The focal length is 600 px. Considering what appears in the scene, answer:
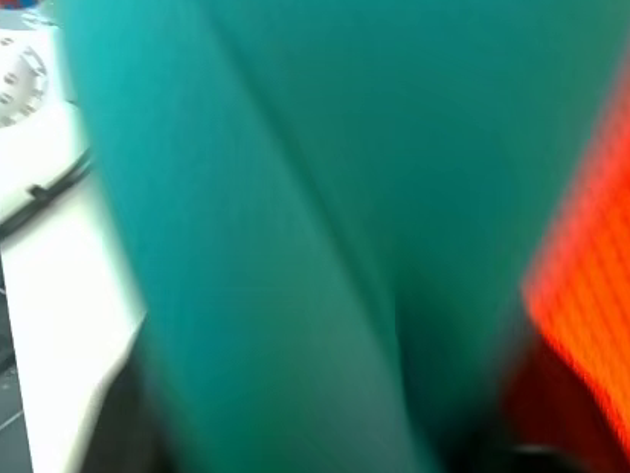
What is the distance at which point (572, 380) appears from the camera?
0.212 feet

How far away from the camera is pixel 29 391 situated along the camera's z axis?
276 millimetres

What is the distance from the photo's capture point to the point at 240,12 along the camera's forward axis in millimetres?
56

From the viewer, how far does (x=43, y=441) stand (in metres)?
0.253

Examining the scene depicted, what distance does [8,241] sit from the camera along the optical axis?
0.334 meters

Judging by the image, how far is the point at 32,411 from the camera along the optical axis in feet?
0.879

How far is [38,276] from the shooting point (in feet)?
1.049

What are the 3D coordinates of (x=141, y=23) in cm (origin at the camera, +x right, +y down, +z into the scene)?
(-1.7, -2.0, 5.6)

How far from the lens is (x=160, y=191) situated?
0.059m

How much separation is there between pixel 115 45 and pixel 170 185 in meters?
0.015

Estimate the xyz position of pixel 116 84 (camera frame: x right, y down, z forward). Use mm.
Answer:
(-20, -15, 58)

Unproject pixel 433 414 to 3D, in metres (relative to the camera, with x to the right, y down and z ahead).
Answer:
(0.012, 0.018, 0.062)

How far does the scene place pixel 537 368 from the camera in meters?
0.065
